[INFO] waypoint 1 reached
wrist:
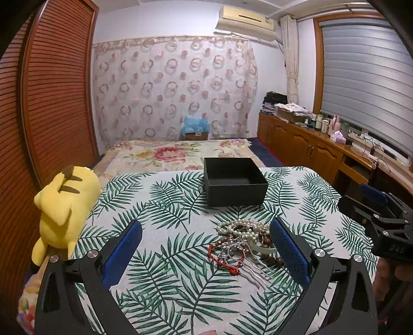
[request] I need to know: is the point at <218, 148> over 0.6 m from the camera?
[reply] Yes.
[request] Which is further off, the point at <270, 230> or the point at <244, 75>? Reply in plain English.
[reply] It would be the point at <244, 75>.
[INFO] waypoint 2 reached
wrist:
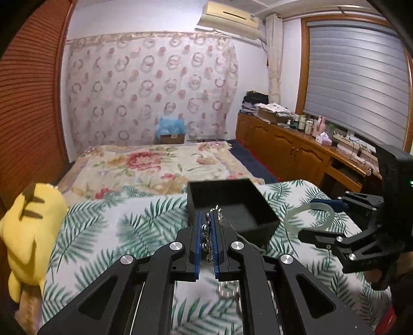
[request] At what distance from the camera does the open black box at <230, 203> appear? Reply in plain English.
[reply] Close to 0.33 m.
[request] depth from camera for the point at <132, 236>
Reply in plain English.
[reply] 0.24 m, roughly.
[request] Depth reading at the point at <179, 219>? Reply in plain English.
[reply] The point at <179, 219> sits about 0.28 m away.
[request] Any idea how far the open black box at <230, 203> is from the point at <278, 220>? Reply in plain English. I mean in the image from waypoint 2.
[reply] Approximately 0.13 m.
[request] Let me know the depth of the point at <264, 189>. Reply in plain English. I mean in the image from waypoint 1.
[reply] The camera is 0.32 m from the point at <264, 189>.
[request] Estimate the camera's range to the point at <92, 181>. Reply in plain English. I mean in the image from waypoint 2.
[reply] The depth is 0.76 m.
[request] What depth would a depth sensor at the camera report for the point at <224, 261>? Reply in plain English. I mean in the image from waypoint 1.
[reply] 0.22 m from the camera.
